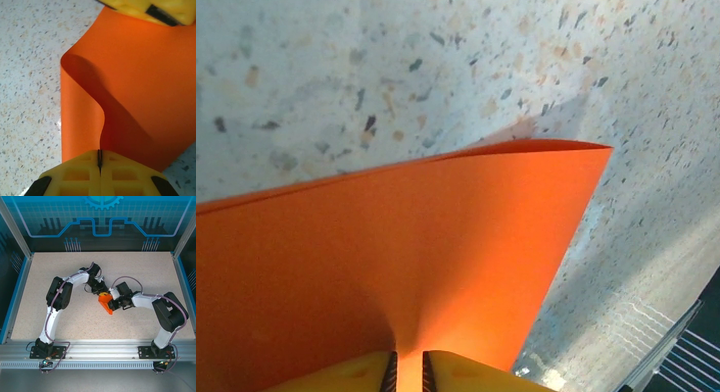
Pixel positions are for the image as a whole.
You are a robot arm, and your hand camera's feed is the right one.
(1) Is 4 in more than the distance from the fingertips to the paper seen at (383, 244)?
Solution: yes
